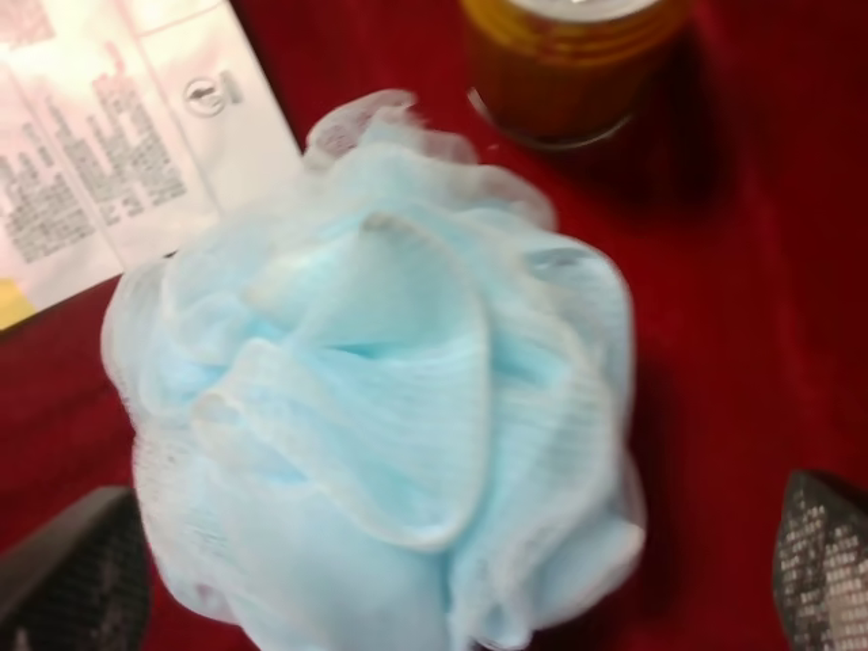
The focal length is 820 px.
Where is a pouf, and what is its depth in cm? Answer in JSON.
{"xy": [395, 395], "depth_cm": 16.5}
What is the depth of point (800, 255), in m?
0.27
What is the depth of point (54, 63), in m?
0.27
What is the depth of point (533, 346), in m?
0.17
